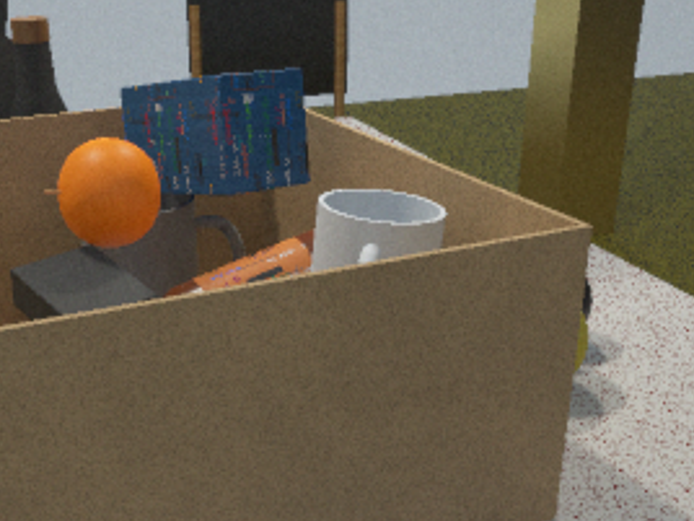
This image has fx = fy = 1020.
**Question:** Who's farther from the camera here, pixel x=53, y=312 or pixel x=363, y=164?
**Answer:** pixel x=363, y=164

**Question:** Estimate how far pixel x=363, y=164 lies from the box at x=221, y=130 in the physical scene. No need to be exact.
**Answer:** 10 centimeters

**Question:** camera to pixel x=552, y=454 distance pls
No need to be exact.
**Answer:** 56 centimeters

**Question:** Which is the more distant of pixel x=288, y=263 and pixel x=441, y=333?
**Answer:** pixel x=288, y=263

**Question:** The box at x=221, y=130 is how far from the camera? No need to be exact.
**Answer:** 66 centimeters

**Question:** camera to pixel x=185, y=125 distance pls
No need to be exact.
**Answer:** 69 centimeters

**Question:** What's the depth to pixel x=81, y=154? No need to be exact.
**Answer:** 63 centimeters

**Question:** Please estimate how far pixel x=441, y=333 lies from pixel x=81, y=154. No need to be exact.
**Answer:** 27 centimeters

